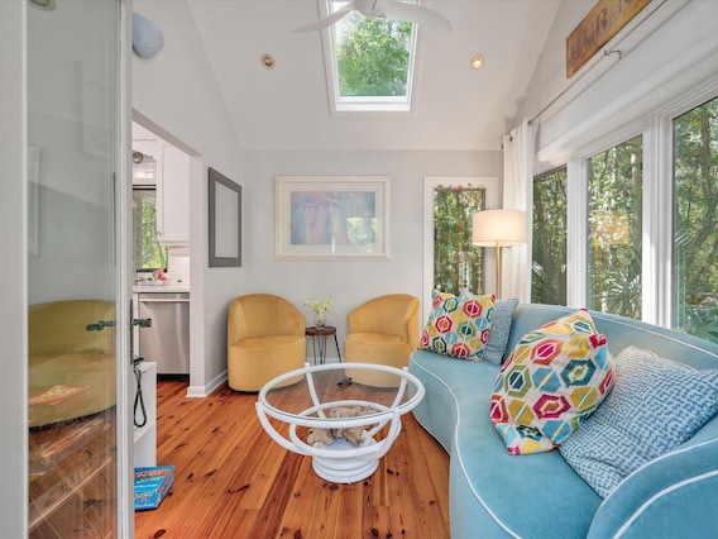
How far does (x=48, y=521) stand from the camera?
0.79m

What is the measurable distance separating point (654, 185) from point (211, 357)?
11.3 ft

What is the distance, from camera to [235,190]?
11.4 feet

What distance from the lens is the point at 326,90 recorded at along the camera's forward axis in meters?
3.21

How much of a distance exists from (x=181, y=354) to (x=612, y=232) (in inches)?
145

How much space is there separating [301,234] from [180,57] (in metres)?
1.80

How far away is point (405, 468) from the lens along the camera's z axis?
1807mm

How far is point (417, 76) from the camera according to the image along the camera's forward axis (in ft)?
10.0

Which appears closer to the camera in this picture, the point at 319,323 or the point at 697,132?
the point at 697,132

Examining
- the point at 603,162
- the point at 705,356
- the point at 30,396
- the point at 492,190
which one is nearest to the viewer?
the point at 30,396

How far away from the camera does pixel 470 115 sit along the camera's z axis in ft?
10.9

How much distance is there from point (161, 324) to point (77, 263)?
2.60 metres

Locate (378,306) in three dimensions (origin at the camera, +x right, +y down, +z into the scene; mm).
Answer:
(203, 381, 3471)

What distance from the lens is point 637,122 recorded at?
2.01m

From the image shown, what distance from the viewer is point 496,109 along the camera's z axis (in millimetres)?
3267

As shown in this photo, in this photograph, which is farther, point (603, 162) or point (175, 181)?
point (175, 181)

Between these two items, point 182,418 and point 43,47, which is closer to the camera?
point 43,47

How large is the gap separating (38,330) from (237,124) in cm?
326

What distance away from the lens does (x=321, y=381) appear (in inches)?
77.6

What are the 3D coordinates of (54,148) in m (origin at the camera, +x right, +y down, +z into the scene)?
(-0.68, -0.27, 0.78)

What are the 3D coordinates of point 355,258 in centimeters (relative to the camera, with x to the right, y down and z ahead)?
(-3, -12, 367)

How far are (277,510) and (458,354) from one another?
4.39 ft

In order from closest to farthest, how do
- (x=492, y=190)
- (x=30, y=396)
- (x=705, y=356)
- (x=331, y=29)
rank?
(x=30, y=396) < (x=705, y=356) < (x=331, y=29) < (x=492, y=190)
